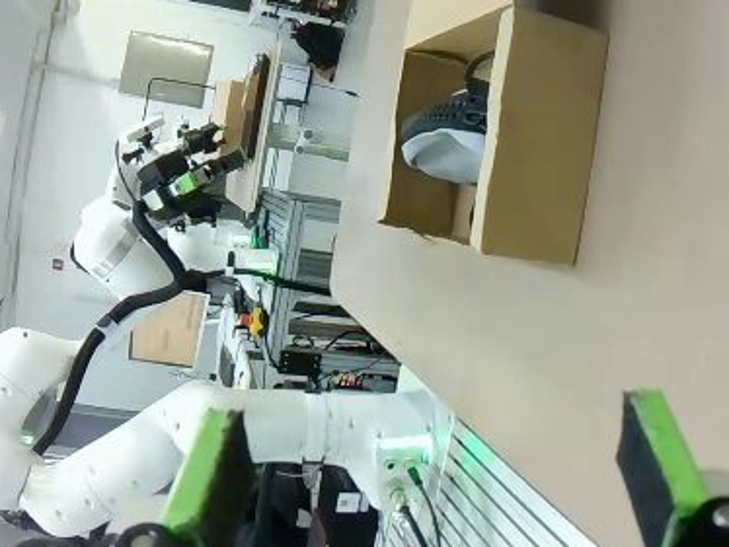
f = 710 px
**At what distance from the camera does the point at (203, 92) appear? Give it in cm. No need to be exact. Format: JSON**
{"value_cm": 586}

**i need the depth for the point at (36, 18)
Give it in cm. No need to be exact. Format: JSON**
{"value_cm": 495}

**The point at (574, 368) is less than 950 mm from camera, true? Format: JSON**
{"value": true}

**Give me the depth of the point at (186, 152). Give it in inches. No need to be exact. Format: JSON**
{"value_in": 40}

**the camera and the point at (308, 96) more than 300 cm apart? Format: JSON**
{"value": true}

